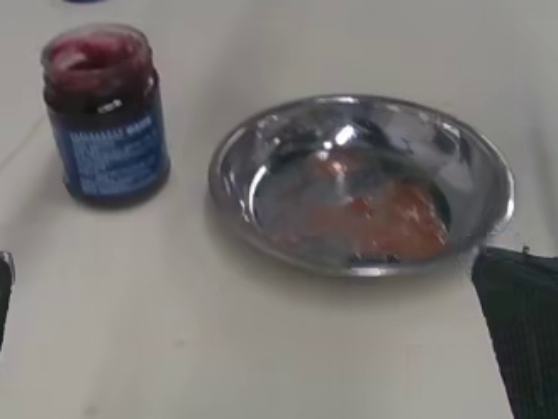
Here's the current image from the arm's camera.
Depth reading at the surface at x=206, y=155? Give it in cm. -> approx. 38 centimeters
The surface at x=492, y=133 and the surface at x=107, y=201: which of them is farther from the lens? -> the surface at x=492, y=133
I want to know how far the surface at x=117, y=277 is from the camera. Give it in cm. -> approx. 30 centimeters
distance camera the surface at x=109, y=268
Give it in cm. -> approx. 31 centimeters
